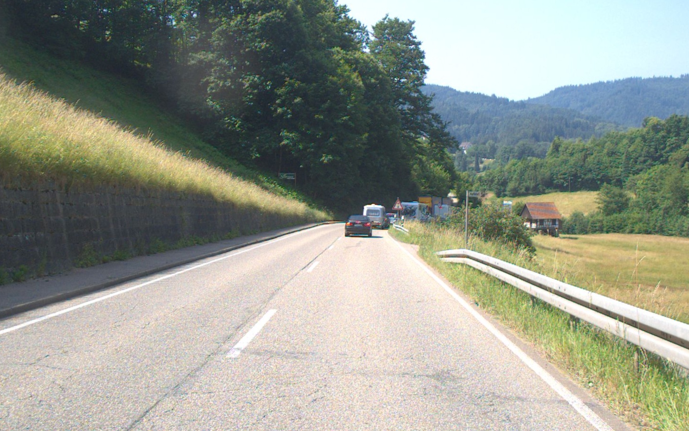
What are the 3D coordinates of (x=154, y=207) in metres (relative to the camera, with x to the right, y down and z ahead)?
(-6.27, -0.25, 25.19)

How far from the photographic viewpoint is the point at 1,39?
77.3 meters

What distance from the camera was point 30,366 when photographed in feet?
25.1

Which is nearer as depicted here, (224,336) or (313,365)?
(313,365)

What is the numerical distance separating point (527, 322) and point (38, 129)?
1350cm

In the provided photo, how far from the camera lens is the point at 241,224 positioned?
42585 millimetres

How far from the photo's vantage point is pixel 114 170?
21513 millimetres

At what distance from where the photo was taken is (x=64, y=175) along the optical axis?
1774 cm

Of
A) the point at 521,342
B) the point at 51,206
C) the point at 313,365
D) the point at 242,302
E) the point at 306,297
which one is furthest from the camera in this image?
the point at 51,206

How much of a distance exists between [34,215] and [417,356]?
10611 millimetres

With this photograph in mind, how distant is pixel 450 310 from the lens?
1245cm

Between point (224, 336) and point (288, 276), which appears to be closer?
point (224, 336)

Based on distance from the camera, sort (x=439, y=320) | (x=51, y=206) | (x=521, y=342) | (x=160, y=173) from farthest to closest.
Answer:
(x=160, y=173)
(x=51, y=206)
(x=439, y=320)
(x=521, y=342)

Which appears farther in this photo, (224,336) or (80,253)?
(80,253)

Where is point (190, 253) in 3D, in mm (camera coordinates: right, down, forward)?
(-5251, 1230, 26133)

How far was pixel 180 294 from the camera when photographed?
1443cm

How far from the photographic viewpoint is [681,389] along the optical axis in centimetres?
574

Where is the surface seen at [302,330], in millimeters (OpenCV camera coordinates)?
(-562, 1459, 10220)

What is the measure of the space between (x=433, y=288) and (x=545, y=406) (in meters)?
9.52

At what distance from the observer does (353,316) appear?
11.6 m

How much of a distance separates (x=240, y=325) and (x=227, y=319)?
0.76 meters

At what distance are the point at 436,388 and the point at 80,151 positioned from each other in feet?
48.0

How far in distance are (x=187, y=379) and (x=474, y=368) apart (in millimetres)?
2864
